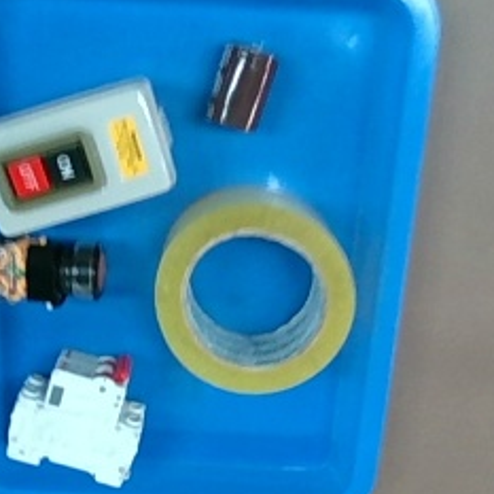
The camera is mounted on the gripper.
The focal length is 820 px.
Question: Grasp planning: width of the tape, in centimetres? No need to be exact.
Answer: 11

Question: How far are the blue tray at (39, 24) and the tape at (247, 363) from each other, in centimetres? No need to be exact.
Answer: 22

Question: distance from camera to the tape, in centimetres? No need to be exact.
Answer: 48

